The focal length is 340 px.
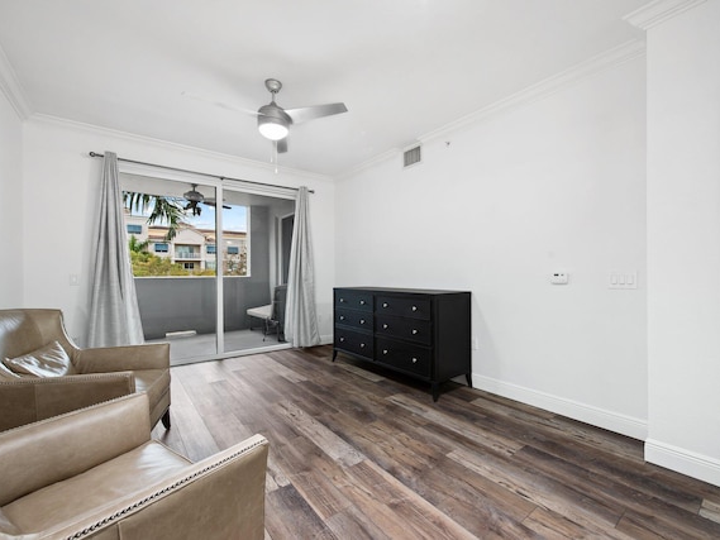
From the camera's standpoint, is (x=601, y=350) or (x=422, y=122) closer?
(x=601, y=350)

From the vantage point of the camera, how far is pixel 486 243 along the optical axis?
323 cm

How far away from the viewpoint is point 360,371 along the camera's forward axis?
399 centimetres

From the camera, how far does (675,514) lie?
61.6 inches

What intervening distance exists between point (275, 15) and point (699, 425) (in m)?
3.45

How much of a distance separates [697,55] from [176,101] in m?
3.87

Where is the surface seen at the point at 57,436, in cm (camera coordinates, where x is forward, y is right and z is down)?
(126, -108, 60)

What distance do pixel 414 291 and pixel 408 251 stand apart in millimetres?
851

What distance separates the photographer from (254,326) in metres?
5.10

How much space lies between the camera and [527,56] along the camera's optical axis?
7.94 ft

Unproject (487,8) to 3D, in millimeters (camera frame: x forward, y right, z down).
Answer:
(1995, 772, -1573)

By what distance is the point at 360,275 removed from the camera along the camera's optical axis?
509 cm

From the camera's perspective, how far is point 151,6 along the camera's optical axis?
81.9 inches

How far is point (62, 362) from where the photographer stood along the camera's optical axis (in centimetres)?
221

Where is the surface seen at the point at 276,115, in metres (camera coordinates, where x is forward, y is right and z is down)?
(2.68, -0.65, -1.21)

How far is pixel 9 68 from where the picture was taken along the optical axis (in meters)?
2.74

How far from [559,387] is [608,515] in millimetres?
1210

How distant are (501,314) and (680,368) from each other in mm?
1348

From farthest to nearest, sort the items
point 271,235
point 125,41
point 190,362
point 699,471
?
point 271,235 → point 190,362 → point 125,41 → point 699,471

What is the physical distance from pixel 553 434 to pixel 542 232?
158 centimetres

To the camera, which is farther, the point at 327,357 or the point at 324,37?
the point at 327,357

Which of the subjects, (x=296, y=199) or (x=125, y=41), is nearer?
(x=125, y=41)

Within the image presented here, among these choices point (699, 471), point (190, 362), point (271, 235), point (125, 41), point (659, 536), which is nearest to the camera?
point (659, 536)
